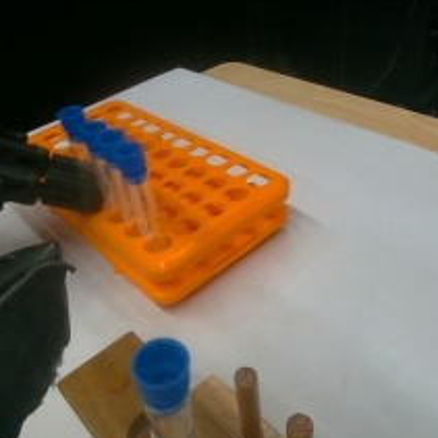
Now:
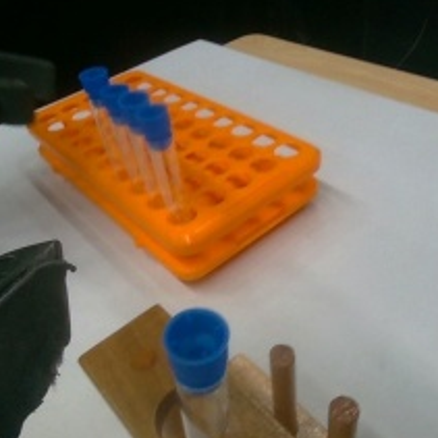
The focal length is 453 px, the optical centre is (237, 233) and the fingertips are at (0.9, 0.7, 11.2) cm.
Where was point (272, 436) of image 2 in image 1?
out of view
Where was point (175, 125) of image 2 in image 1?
[153, 156]
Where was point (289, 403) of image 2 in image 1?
[254, 421]
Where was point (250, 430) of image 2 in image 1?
out of view
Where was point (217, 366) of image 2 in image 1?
[179, 389]
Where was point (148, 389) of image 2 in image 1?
[121, 411]
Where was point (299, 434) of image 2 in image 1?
out of view
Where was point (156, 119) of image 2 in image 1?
[131, 156]
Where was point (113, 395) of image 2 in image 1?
[89, 417]
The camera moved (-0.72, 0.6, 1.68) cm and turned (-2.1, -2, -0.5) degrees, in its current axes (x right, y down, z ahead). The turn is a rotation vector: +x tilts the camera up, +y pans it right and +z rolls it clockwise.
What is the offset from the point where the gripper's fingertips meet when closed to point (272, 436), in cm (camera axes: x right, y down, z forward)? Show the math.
Match in image 1: out of view, so can't triangulate
Depth by eye: about 13.0 cm
Right of the camera = (x - centre x) * depth / focal length = (272 - 237) * 13.0 / 453 = 1.0 cm
Down from the camera = (y - centre y) * depth / focal length = (436 - 233) * 13.0 / 453 = 5.8 cm
From the fingertips = (right, down, depth) - fingertips = (1.0, 5.8, 13.0) - (0.9, 0.7, 11.2) = (0.1, 5.1, 1.8) cm
Between the fingers? no
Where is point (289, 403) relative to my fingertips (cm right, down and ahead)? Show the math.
Match in image 1: (254, 421)
Lens distortion: small
With the camera's turn undone = (254, 421) rotated by (2.1, 2, 0.5) degrees = (268, 402)
Parallax in x = 268 - 289 = -21 px
Pixels from centre = 268 - 237 = 31 px
Depth = (focal length * move right - pixels from centre * move ahead) / parallax = (453 * (-0.72) - 31 * 1.68) / (-21) = (-326.16 - 52.08) / (-21) = -378.24 / (-21) = 18.0 cm
Right of the camera = (x - centre x) * depth / focal length = (289 - 237) * 18.0 / 453 = 2.1 cm
Down from the camera = (y - centre y) * depth / focal length = (403 - 233) * 18.0 / 453 = 6.8 cm
From the fingertips = (right, down, depth) - fingertips = (2.1, 6.8, 18.0) - (0.9, 0.7, 11.2) = (1.2, 6.1, 6.8) cm
Between the fingers? no
